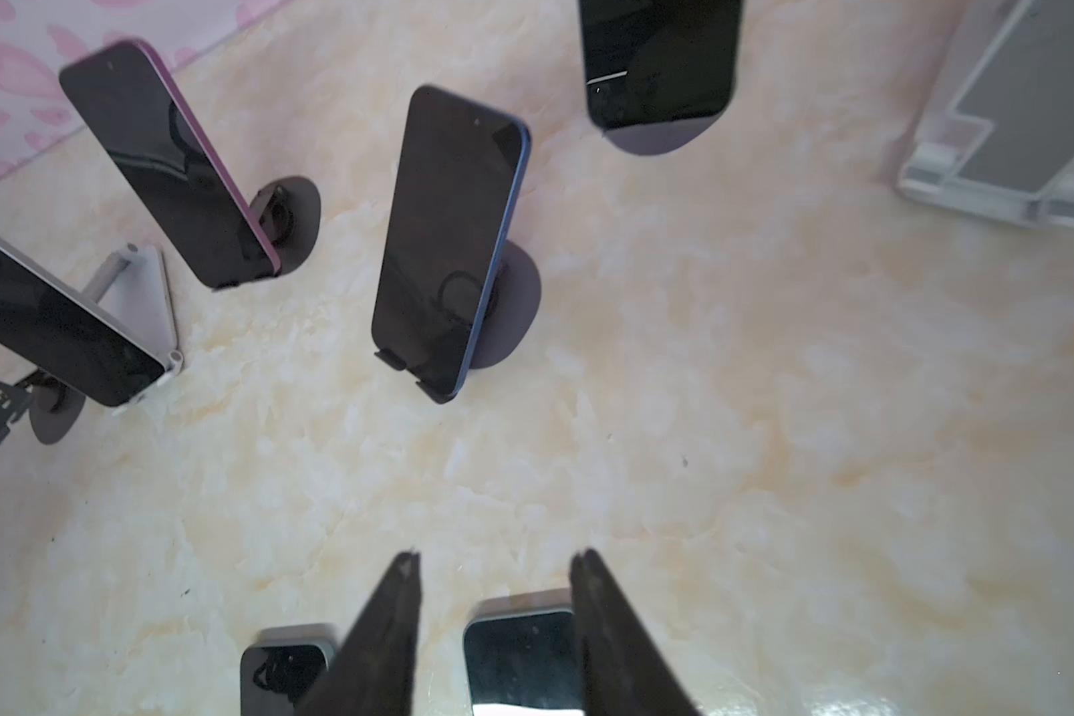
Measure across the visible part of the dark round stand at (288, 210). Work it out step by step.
Physical span ~ 6.8 cm
Edges: (277, 181), (307, 258)
Span in pixels = sqrt((307 - 277)**2 + (258 - 181)**2) = 83 px
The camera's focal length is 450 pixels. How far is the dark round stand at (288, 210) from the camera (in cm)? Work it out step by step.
Depth = focal length * physical span / span in pixels = 450 * 6.8 / 83 = 36.9 cm
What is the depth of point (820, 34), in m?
0.253
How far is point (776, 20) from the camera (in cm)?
26.4
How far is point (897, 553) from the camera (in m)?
0.196
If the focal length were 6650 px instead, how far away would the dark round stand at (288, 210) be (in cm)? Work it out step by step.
Depth = focal length * physical span / span in pixels = 6650 * 6.8 / 83 = 544.8 cm
